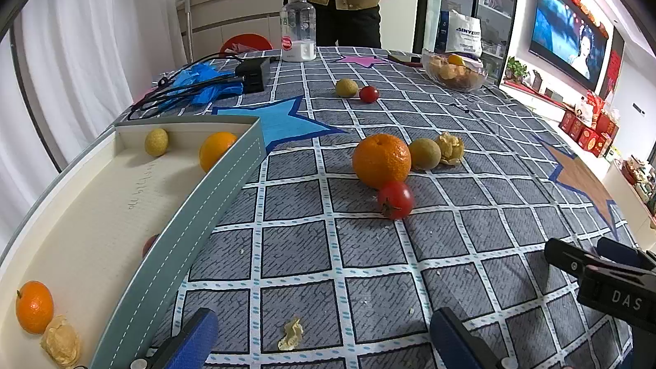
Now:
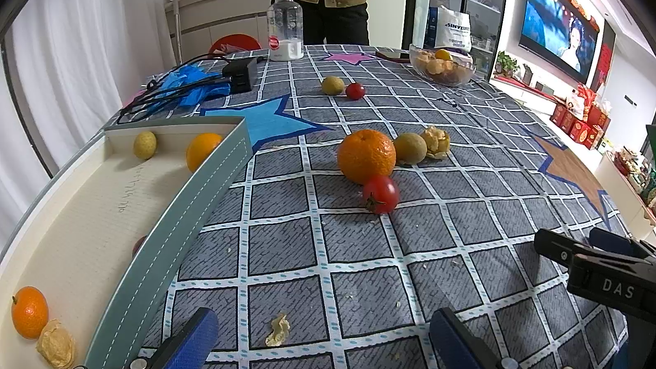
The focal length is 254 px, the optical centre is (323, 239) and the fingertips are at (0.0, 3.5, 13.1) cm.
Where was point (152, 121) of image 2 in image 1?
[164, 118]
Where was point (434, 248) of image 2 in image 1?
[447, 255]
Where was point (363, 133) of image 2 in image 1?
[379, 138]
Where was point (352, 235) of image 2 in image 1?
[367, 240]
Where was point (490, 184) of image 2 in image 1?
[502, 192]
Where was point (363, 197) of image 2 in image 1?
[378, 202]
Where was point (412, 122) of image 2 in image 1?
[425, 127]
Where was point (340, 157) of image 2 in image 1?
[355, 161]
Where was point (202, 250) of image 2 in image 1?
[214, 250]
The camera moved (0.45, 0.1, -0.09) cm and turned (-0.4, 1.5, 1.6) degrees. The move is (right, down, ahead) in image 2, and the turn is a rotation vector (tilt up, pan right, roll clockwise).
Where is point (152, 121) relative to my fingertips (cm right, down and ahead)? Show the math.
Match in image 1: (164, 118)
Lens distortion: too large to triangulate
Estimated depth ≈ 18.7 cm
Right of the camera ≈ -16.7 cm
Down from the camera ≈ -11.6 cm
From the fingertips = (right, down, depth) - fingertips = (-16.7, -11.6, 18.7) - (0.0, 3.5, 13.1) = (-16.7, -15.1, 5.6) cm
Between the fingers? no
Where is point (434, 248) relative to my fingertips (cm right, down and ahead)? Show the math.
Match in image 1: (447, 255)
Lens distortion: small
With the camera's turn undone = (447, 255) rotated by (0.4, -1.5, -1.6) degrees = (439, 250)
Shift in x = 439 - 434 = 5 px, too small to triangulate
Estimated depth ≈ 13.8 cm
Right of the camera ≈ 6.5 cm
Down from the camera ≈ 0.5 cm
From the fingertips = (right, down, depth) - fingertips = (6.5, 0.5, 13.8) - (0.0, 3.5, 13.1) = (6.5, -3.0, 0.7) cm
Between the fingers? no
